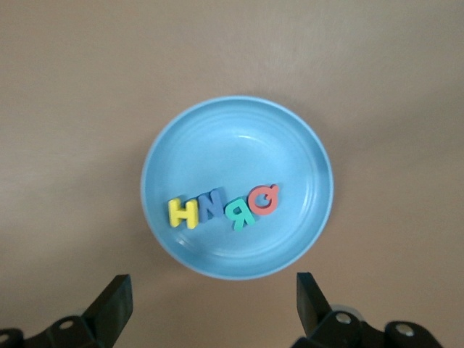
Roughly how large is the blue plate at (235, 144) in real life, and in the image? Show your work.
Actual size ≈ 19.8 cm
Opposite edges: (141, 187), (333, 187)
Apparent size = 333 - 141 = 192 px
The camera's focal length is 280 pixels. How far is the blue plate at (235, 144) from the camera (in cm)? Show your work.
Distance from the camera = focal length · actual size / apparent size = 280 · 19.8 / 192 = 28.9 cm
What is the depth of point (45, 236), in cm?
33.3
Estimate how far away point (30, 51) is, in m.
0.284
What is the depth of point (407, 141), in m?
0.302
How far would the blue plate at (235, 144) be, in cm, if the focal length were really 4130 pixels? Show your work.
Distance from the camera = focal length · actual size / apparent size = 4130 · 19.8 / 192 = 425.9 cm
